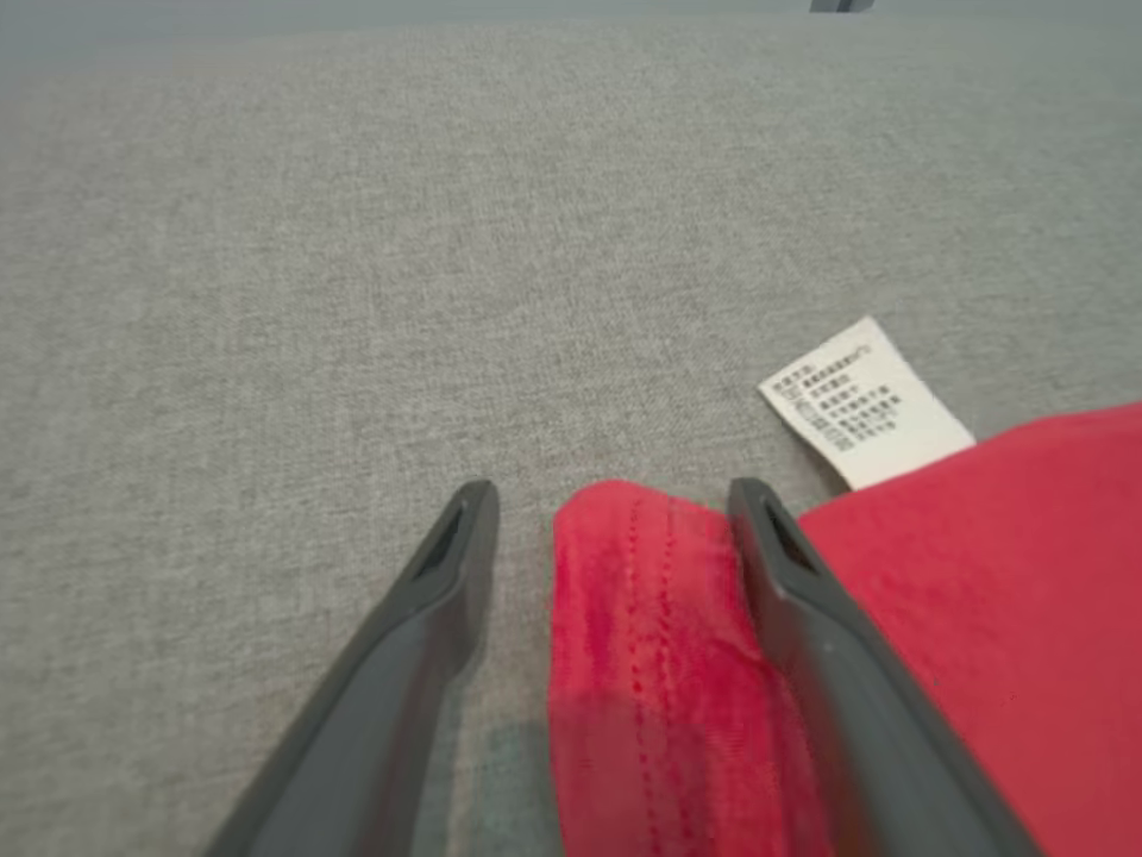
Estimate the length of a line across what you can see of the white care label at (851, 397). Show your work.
Physical size: about 3.0 cm
Edges: (812, 351), (913, 469)
Apparent size = sqrt((913 - 812)^2 + (469 - 351)^2) = 155 px
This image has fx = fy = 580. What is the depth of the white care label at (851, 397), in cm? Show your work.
Distance from the camera = focal length * physical size / apparent size = 580 * 3.0 / 155 = 11.2 cm
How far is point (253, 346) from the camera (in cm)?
11.4
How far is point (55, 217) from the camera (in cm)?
13.1
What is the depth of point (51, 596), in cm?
8.7
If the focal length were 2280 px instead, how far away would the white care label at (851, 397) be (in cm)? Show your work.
Distance from the camera = focal length * physical size / apparent size = 2280 * 3.0 / 155 = 44.1 cm
